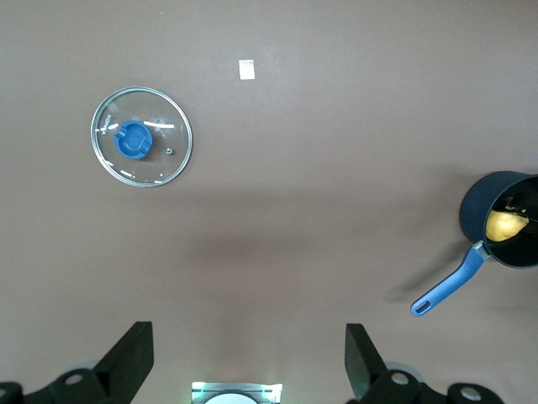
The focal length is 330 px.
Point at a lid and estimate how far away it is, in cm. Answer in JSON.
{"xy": [164, 155], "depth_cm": 57.5}
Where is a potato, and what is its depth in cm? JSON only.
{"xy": [503, 224], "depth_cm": 60.8}
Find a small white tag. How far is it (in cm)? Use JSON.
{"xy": [246, 69], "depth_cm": 54.8}
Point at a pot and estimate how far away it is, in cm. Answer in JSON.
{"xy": [480, 210], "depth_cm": 57.2}
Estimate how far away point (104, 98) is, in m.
0.55
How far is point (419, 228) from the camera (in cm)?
63.6
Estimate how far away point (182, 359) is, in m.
0.68
